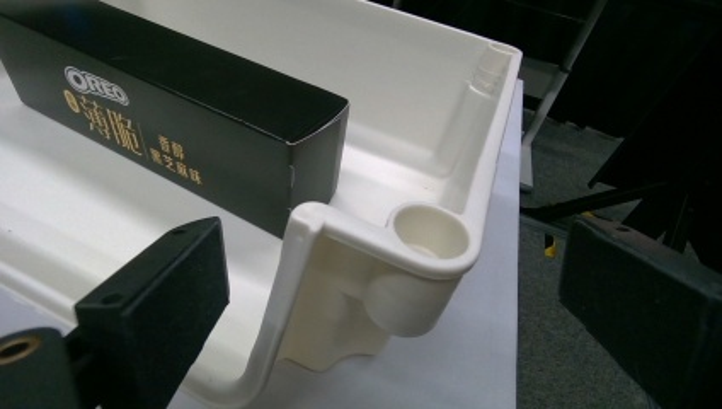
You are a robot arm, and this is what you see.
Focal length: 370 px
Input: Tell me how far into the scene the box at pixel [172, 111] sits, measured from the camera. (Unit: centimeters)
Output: 15.5
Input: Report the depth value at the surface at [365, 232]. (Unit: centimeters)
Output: 7.0
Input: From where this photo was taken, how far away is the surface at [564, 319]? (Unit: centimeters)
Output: 104.5
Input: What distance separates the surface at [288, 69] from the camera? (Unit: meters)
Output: 0.263
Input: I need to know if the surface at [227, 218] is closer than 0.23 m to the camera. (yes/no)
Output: yes
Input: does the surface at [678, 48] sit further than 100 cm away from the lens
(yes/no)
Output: yes
